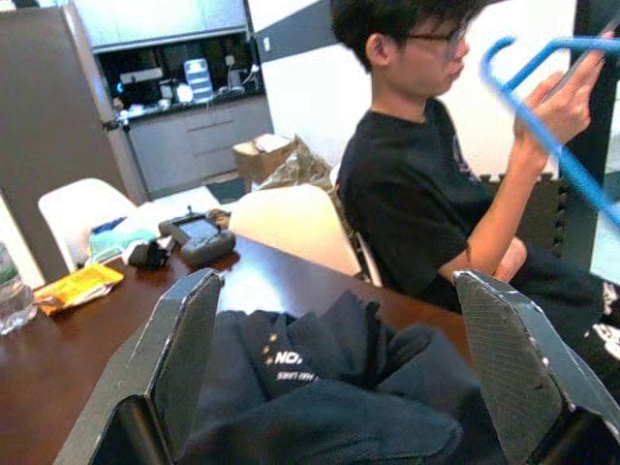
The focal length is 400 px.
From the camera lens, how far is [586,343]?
0.638 m

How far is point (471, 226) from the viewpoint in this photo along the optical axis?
72.7cm

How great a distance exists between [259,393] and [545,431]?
7.82 inches

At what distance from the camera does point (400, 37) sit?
2.066 ft

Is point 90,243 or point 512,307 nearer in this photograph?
point 512,307

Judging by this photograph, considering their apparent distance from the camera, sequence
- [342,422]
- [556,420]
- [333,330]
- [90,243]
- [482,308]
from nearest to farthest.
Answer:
[556,420], [482,308], [342,422], [333,330], [90,243]

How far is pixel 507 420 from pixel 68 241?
1.409 m

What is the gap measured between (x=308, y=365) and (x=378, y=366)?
5.5 cm

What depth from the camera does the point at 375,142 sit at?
27.41 inches

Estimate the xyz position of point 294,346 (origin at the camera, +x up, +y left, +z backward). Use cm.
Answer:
(-8.8, 1.2, -29.3)

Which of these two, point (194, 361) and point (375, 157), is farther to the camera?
point (375, 157)

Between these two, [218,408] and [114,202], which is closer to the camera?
[218,408]

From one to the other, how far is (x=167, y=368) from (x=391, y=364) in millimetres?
245

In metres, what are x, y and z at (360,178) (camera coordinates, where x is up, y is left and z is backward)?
(0.084, -0.088, -0.682)

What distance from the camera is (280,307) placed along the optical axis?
1.686 feet

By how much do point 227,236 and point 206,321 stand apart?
0.606 meters

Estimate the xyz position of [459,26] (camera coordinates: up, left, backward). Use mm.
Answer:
(313, -235, -616)

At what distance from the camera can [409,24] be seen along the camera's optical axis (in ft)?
2.002

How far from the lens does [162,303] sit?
0.283 ft

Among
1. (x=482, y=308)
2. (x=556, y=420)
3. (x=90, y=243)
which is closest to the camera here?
(x=556, y=420)

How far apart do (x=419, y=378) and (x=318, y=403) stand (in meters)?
0.093

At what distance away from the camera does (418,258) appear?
2.265ft

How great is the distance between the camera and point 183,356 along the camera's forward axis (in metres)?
0.081
